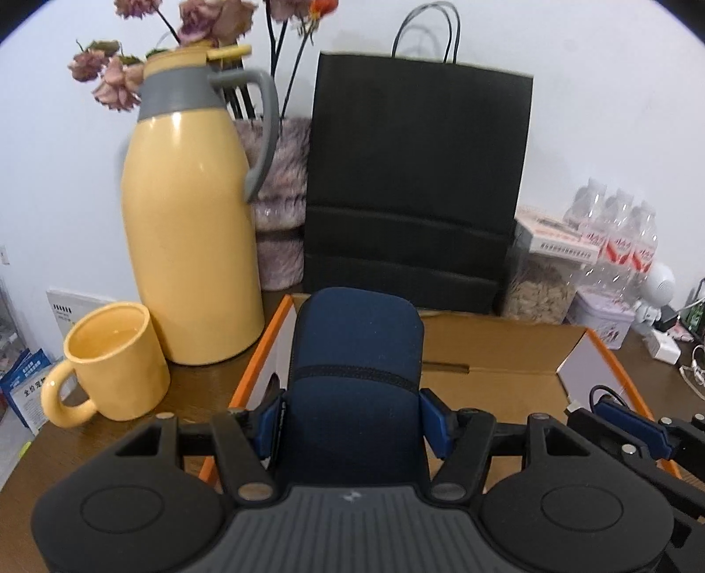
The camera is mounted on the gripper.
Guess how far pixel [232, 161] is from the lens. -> 0.255 metres.
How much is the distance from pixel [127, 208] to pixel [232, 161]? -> 0.108 metres.
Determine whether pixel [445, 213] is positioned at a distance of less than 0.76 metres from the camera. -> Yes.
